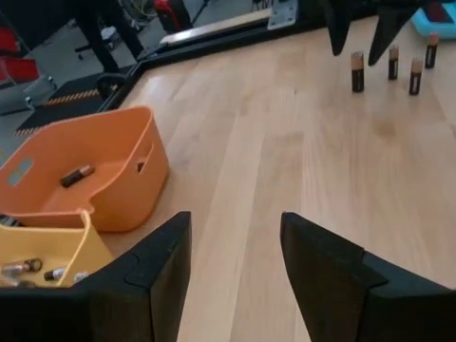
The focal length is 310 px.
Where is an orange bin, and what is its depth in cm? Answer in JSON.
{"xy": [109, 141], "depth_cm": 41.5}
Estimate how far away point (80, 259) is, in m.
0.24
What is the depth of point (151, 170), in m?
0.34
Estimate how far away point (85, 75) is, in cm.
366.2
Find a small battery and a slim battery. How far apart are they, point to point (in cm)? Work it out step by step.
Small battery: at (358, 55), depth: about 35.4 cm
Slim battery: at (394, 51), depth: about 35.7 cm
Difference in the image plane: about 4.5 cm
Depth difference = 35.7 - 35.4 = 0.3 cm
Total distance = sqrt(difference in the image plane^2 + depth difference^2) = sqrt(4.5^2 + 0.3^2) = 4.5 cm
